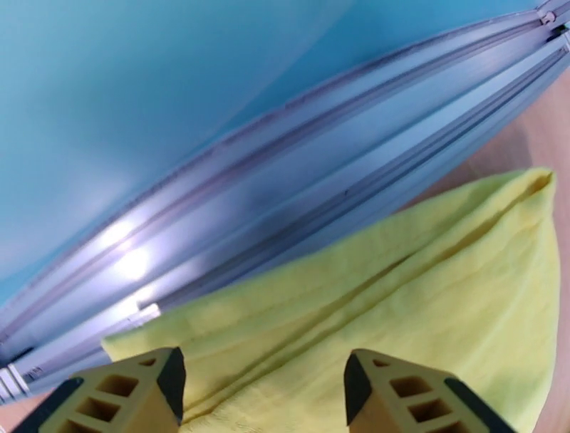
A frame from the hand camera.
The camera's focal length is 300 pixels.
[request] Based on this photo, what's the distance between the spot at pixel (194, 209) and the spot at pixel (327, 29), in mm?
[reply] About 94 millimeters apart.
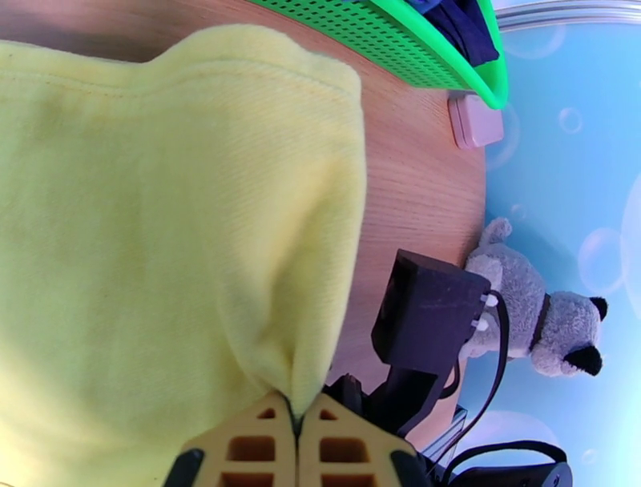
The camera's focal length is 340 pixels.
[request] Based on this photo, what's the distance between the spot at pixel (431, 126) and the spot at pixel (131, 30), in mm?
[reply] About 306 millimeters apart.
